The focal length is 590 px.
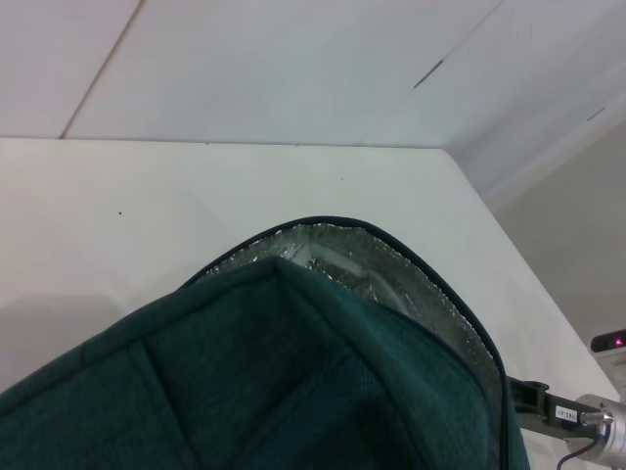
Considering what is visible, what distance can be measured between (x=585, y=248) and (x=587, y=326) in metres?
0.201

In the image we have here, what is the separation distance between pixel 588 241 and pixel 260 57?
122.5 centimetres

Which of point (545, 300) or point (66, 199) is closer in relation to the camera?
point (66, 199)

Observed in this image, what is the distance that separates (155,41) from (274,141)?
230mm

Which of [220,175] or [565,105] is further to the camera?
[565,105]

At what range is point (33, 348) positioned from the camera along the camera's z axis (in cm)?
34.5

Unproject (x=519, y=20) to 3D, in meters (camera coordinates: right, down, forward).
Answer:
(0.228, -0.234, 0.646)

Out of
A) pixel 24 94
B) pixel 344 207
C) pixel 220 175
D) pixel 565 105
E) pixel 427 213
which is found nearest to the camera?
pixel 24 94

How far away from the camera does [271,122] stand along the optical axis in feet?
1.914

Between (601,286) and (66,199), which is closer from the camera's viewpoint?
(66,199)

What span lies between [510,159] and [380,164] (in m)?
0.512

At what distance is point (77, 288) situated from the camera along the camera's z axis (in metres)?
0.385

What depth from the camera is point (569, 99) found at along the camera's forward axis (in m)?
1.012

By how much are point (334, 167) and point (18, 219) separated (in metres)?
0.375

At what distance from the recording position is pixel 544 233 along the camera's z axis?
150.8 cm

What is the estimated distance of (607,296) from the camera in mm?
1463

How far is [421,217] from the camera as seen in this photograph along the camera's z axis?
760 mm

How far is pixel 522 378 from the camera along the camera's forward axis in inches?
27.61

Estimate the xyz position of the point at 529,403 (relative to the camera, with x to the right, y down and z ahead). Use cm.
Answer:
(20.7, 15.5, 56.1)

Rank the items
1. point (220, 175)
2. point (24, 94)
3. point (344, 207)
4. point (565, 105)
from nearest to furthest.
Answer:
point (24, 94) < point (220, 175) < point (344, 207) < point (565, 105)

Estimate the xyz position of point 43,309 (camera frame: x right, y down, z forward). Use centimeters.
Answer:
(-15.9, 4.4, 36.2)

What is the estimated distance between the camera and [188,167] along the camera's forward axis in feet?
1.706

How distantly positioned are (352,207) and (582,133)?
83.1 centimetres
